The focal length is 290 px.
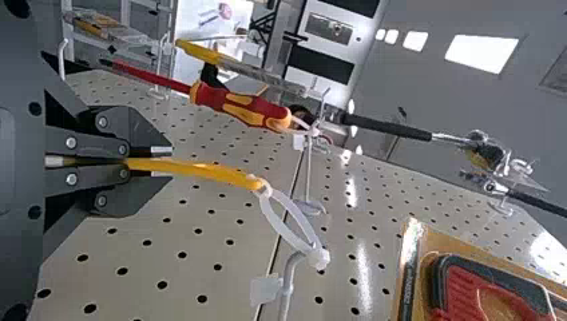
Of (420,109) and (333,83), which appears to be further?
(333,83)

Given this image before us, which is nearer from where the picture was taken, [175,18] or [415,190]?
[415,190]

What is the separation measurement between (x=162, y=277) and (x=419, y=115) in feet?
11.352

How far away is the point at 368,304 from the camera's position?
0.239m

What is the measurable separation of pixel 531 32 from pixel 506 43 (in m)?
0.189

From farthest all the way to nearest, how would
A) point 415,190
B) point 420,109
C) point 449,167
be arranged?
point 420,109 > point 449,167 > point 415,190

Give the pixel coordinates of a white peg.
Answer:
(289, 274)

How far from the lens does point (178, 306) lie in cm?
19.4

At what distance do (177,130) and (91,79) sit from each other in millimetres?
204

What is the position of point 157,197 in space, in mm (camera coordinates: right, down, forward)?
(-127, 37, 280)

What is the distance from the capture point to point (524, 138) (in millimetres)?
1897

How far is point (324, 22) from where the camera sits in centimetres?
466.0

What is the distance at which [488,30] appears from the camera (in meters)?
2.408

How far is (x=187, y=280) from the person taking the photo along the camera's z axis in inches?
8.38

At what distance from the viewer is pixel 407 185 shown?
46.5cm

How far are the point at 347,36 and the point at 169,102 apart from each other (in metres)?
4.716

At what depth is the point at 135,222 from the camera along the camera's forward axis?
24.5cm

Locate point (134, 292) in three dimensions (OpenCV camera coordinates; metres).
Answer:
(-0.103, 0.090, 0.194)
